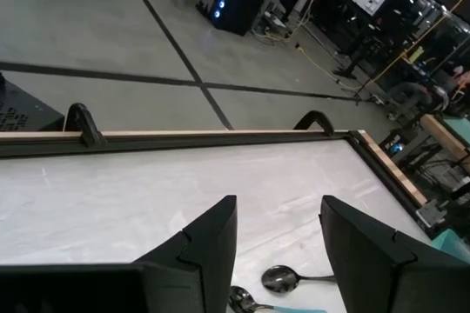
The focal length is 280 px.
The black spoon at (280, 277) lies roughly 13 inches from the fingertips.
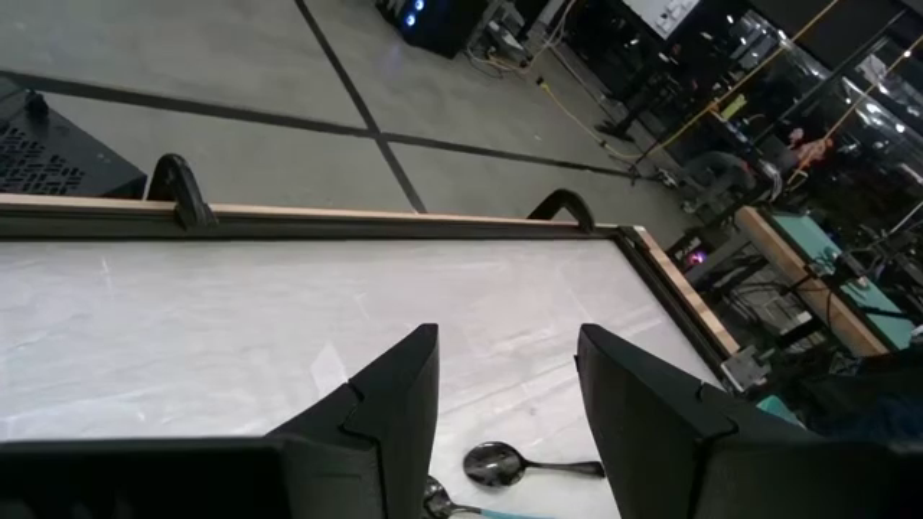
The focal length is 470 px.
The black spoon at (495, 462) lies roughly 13 inches from the fingertips.
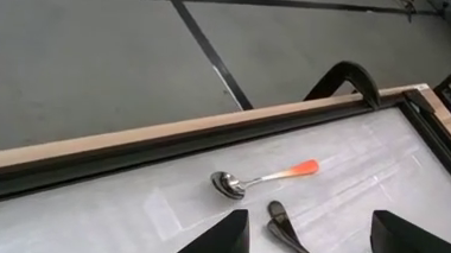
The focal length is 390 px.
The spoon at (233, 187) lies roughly 11 inches from the fingertips.
